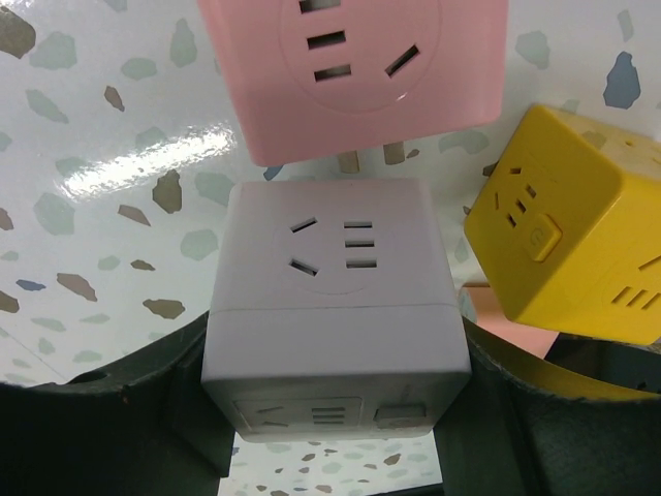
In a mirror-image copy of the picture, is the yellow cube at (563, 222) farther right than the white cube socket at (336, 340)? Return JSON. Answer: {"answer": "no"}
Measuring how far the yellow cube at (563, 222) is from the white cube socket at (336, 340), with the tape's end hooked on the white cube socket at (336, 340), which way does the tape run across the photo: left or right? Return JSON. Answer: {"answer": "right"}
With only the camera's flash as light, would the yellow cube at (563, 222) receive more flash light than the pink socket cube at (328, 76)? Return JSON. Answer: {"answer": "no"}
